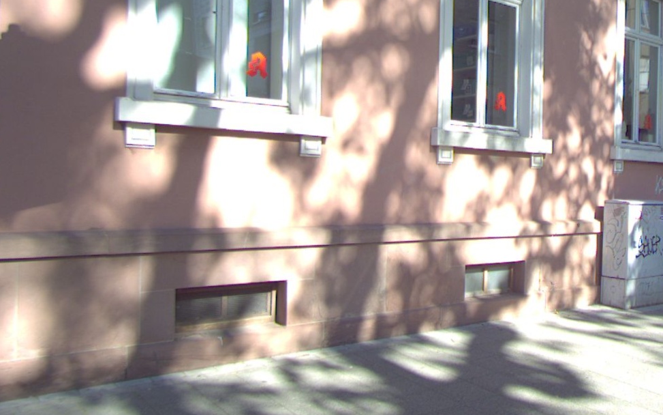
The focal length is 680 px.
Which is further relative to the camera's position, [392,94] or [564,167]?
[564,167]

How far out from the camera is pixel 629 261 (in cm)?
657

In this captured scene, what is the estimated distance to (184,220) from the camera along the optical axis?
4.61m

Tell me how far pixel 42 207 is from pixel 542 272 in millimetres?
4281

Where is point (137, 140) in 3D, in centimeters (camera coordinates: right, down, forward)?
(-116, -40, 443)

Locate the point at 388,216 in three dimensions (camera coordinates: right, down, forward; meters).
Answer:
(0.46, 0.07, 5.42)

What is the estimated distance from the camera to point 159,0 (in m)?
5.11

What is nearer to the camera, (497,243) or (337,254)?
(337,254)

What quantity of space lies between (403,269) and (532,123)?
206cm

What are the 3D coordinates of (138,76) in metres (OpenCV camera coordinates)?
(-1.16, -0.78, 4.43)

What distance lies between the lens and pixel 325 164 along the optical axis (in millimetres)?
5127

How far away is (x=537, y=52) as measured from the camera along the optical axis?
20.5ft

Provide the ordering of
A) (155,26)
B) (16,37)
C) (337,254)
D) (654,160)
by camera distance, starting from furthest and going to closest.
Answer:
(654,160), (337,254), (155,26), (16,37)

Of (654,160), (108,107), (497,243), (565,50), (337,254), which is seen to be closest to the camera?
(108,107)

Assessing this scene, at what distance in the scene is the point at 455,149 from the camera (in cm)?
578

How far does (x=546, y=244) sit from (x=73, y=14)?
4.39 meters

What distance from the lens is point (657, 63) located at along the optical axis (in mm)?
7752

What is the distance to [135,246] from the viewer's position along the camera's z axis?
436 cm

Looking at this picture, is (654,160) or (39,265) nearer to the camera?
(39,265)

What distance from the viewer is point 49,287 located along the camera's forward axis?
164 inches

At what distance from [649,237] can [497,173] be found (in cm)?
199

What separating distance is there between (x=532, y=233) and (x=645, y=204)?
1.42 m

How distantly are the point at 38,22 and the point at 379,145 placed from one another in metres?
2.44
